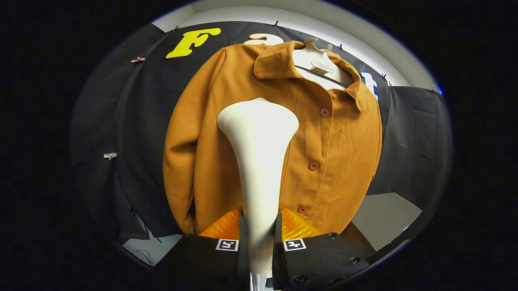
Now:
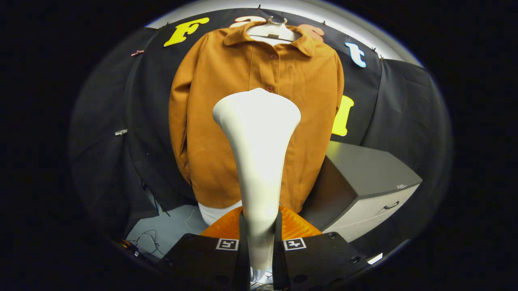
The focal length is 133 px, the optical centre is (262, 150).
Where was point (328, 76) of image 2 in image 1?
[372, 141]
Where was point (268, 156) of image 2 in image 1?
moved
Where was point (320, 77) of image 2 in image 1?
[365, 143]
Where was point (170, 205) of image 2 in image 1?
[160, 232]
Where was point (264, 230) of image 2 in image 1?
moved
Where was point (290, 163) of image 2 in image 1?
hidden
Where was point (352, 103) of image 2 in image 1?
hidden
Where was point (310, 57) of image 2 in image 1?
[360, 113]
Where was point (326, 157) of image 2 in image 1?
[349, 226]
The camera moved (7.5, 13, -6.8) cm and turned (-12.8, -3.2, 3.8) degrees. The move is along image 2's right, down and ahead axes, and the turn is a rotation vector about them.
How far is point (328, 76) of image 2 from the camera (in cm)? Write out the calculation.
In image 1: (372, 141)
Lens distortion: too large to triangulate
Estimated depth ~ 25.4 cm
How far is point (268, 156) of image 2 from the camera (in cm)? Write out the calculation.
In image 1: it moved, so can't triangulate
Estimated depth ~ 10.9 cm
